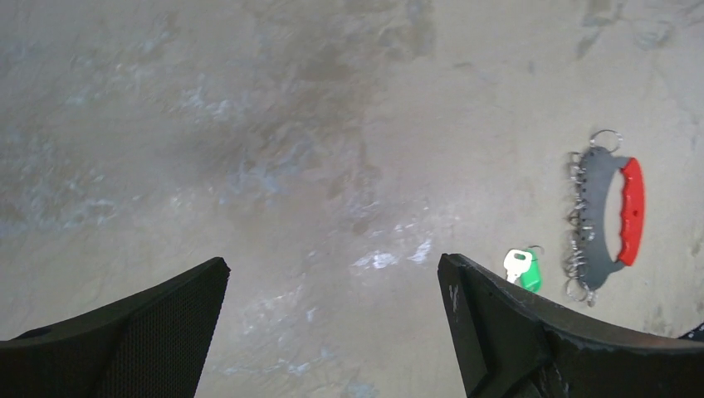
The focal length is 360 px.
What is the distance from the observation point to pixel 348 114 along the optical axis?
0.916 ft

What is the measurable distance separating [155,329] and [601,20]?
1.392 ft

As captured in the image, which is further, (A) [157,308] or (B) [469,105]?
(B) [469,105]

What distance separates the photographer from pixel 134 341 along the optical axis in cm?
8.1

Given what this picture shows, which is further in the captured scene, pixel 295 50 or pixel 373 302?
pixel 373 302

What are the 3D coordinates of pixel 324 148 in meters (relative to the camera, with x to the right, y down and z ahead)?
(-0.025, -0.040, 0.278)

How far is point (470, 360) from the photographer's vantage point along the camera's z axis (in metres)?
0.116

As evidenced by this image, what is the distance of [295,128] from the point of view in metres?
0.269

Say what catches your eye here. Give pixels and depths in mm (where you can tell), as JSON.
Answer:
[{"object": "green key", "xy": [525, 269], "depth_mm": 351}, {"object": "keyring", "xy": [596, 207]}]

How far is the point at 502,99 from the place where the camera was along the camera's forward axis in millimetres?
316

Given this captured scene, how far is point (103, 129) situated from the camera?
23.4cm

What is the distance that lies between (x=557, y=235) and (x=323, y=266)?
239mm

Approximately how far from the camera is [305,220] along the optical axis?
282mm

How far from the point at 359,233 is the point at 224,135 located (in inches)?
5.04

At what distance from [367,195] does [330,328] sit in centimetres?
11.7

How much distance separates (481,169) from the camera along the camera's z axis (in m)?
0.321

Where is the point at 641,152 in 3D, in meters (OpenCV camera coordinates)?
(0.301, -0.050, 0.374)

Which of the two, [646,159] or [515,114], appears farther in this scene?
[646,159]
